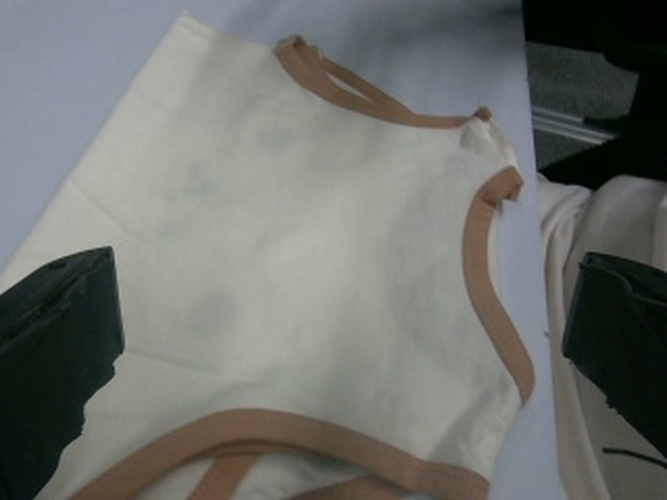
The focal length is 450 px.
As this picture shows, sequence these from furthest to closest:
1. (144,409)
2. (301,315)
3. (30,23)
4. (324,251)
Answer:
(30,23) > (324,251) > (301,315) > (144,409)

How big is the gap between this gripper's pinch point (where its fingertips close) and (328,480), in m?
0.10

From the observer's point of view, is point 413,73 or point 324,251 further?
point 413,73

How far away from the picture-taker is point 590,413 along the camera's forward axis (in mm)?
230

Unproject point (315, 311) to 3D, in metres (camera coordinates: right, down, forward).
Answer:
(-0.008, 0.028, 0.204)

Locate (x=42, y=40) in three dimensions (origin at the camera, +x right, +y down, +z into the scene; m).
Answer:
(-0.191, -0.138, 0.282)

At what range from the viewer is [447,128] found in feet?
0.94

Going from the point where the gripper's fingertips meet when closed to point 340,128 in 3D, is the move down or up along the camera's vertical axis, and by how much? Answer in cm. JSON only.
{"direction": "up", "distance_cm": 8.1}

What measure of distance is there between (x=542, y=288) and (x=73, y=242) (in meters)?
0.23

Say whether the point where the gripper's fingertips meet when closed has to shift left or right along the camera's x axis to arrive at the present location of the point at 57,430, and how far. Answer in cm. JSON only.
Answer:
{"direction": "left", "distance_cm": 4.4}

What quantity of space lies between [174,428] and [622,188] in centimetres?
32.5

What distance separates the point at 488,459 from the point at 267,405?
8.9 cm

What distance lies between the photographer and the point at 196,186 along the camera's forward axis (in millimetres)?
233

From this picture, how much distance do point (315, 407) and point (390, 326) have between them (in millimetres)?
50

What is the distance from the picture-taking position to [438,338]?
204mm

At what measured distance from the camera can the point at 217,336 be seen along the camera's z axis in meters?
0.19

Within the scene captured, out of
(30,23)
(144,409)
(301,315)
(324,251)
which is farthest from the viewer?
(30,23)

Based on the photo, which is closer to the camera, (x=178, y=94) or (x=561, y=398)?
(x=561, y=398)

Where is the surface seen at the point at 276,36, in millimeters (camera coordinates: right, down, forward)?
(-41, -151, 317)

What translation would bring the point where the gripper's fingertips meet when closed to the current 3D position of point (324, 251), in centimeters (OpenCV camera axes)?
(-0.6, -0.7, 10.8)

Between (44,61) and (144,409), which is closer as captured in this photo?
(144,409)

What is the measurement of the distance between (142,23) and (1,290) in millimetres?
213

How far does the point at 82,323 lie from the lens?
73 mm

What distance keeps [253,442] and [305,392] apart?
0.03 meters

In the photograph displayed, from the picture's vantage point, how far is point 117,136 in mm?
245

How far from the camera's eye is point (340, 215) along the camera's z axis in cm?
23.5

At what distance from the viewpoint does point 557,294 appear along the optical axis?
0.28 m
